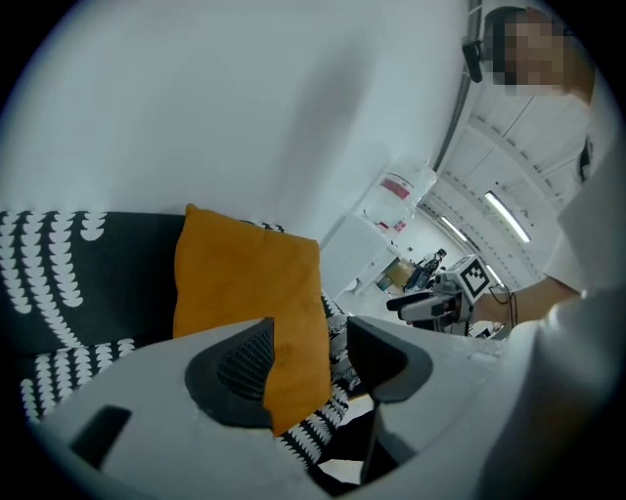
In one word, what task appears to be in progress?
Grasping

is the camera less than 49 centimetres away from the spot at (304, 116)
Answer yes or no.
Yes.

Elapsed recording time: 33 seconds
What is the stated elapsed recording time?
33 seconds

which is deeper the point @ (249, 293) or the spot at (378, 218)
The spot at (378, 218).

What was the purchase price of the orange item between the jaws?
The price cannot be determined from the photo.

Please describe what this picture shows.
A fisheye view shows a gripper's jaws around an orange cushion resting on black-and-white patterned fabric, with a person at the right in a bright room with ceiling lights.

